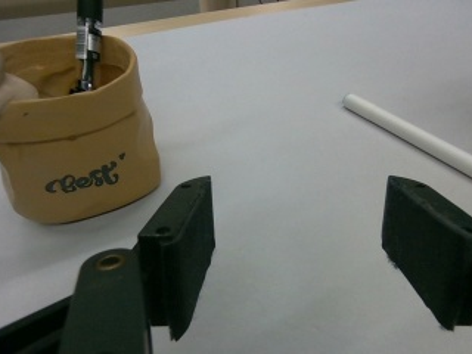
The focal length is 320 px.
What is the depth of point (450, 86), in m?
0.313
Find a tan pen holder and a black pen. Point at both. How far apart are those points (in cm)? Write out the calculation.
Tan pen holder: pixel (70, 142), depth: about 14.3 cm
Black pen: pixel (89, 46), depth: about 15.7 cm
Gap across the image: about 4.9 cm
Depth gap = 15.7 - 14.3 = 1.4 cm
Total distance = sqrt(gap across the image^2 + depth gap^2) = sqrt(4.9^2 + 1.4^2) = 5.1 cm
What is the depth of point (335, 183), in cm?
21.1
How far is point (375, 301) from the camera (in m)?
0.155
